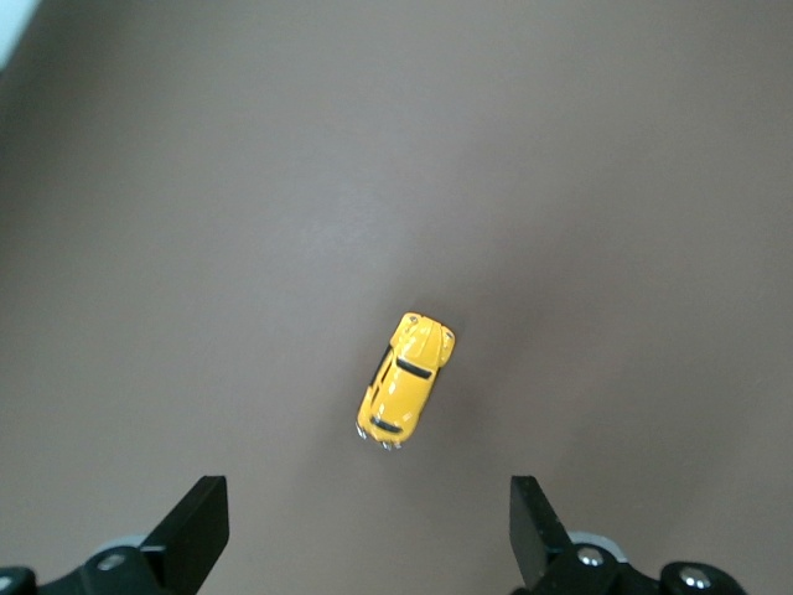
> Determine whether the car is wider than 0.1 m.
Nope
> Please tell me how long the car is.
0.106 m
